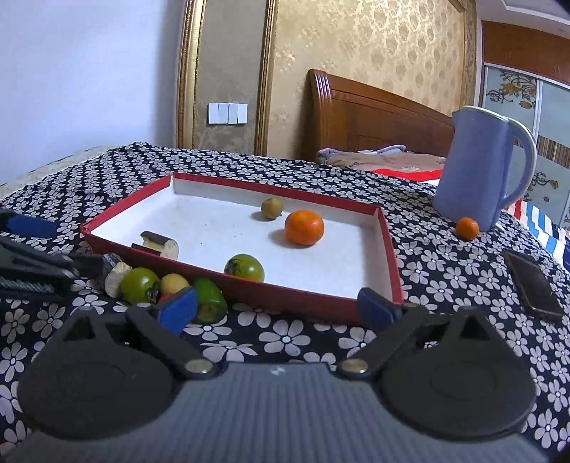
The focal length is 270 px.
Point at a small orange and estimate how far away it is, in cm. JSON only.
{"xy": [303, 225], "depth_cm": 29.0}
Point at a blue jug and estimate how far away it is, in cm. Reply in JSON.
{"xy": [472, 188], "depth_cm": 40.1}
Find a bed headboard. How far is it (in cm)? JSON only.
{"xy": [355, 116], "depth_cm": 132.8}
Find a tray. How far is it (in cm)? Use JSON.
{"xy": [212, 216], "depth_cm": 35.0}
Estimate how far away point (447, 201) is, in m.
0.447
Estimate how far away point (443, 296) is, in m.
0.237
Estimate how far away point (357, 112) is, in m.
1.328
